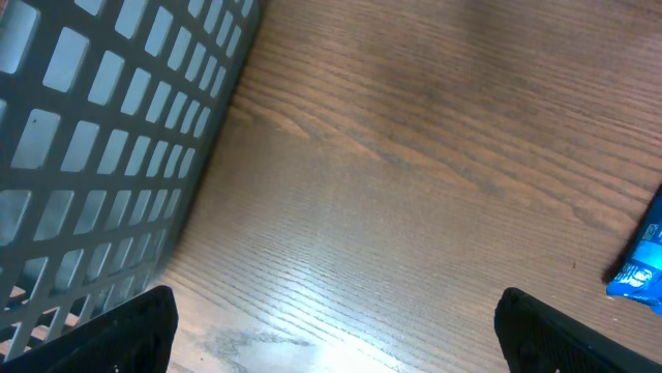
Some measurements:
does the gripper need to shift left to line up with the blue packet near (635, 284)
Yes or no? no
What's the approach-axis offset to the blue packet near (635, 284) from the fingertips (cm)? Roughly 13.4 cm ahead of the tips.
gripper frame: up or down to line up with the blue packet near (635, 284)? Move down.
